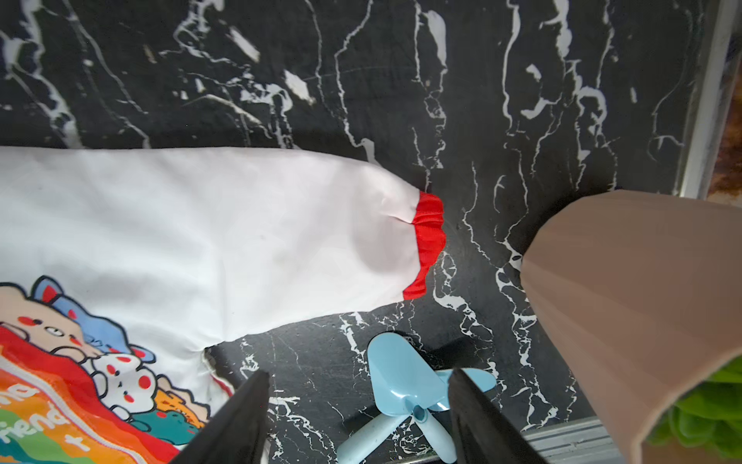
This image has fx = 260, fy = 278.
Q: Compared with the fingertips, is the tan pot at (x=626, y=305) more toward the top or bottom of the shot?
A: The tan pot at (x=626, y=305) is closer to the top edge than the fingertips.
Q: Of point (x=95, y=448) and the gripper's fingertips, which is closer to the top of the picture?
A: The gripper's fingertips are nearer the top of the picture than point (x=95, y=448).
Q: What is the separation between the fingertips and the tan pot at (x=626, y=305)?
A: My estimate: 14.1 centimetres.
